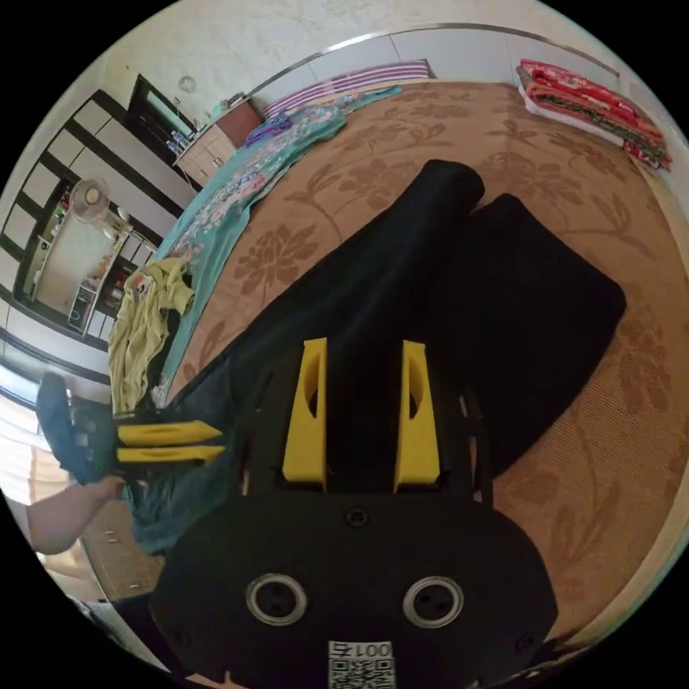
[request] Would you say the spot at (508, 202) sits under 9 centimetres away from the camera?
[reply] No
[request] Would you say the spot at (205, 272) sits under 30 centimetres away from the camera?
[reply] No
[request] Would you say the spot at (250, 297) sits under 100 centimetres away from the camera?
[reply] Yes
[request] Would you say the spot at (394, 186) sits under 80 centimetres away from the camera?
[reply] Yes
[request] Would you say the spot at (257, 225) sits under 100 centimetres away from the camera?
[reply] Yes
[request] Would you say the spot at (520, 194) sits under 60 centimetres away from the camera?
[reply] Yes
